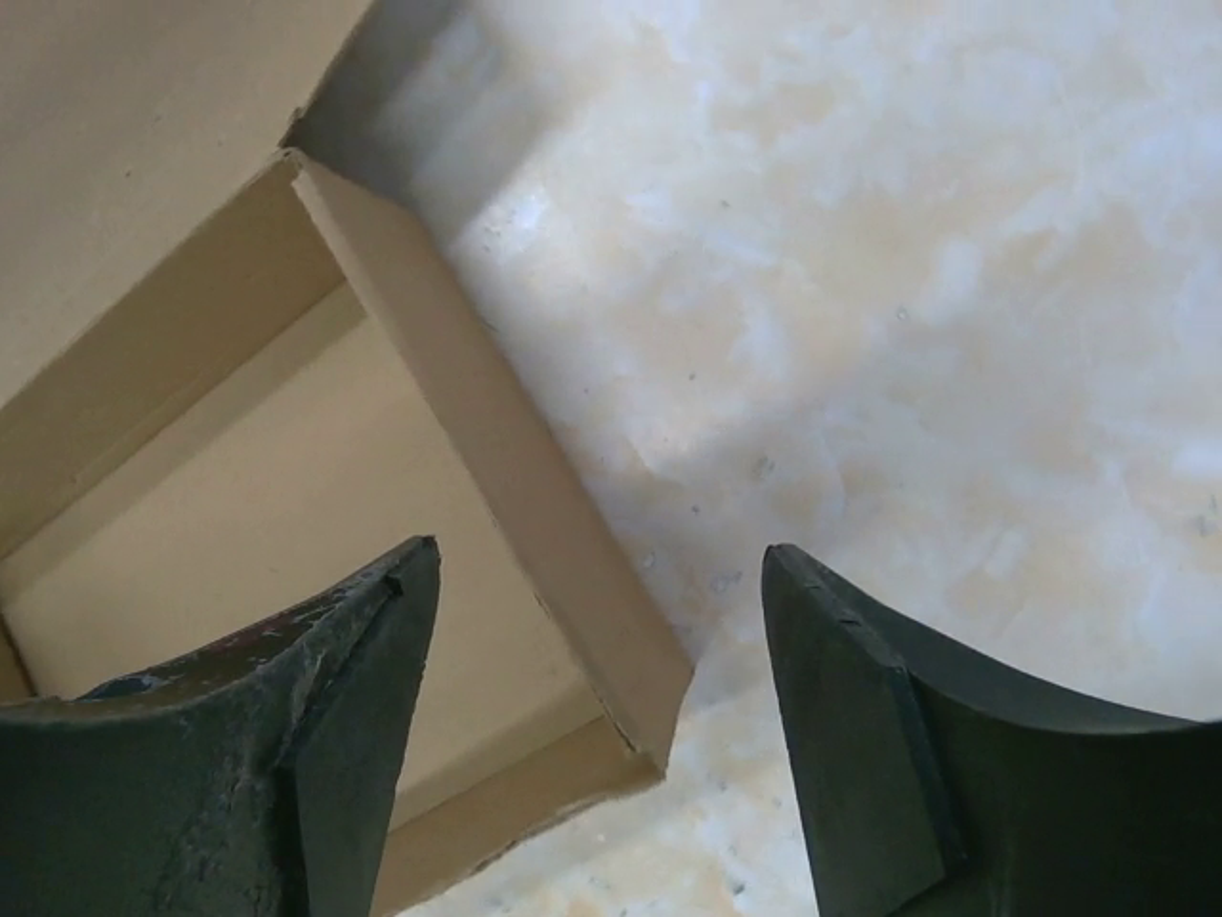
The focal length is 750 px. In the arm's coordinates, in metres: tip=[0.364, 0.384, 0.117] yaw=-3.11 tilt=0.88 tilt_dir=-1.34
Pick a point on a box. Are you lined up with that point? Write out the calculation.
Box: pixel (291, 402)
Spot straight below the gripper: (664, 521)
Gap right in the picture ≈ -0.140 m
Gap up in the picture ≈ 0.040 m
Picture right, in the arm's axes = (cos(yaw), sin(yaw)) = (cos(-3.11), sin(-3.11)) = (-1.000, -0.032)
Picture up, in the arm's axes = (-sin(yaw), cos(yaw)) = (0.032, -1.000)
Move = gap right * picture right + gap up * picture up = -0.140 * (-1.000, -0.032) + 0.040 * (0.032, -1.000) = (0.141, -0.036) m
Goal = tip + move = (0.364, 0.384) + (0.141, -0.036) = (0.505, 0.348) m
Distance to move = sqrt(0.141^2 + (-0.036)^2) = 0.146 m
Lined up (within 0.02 m)? 0.146 >= 0.02, so no
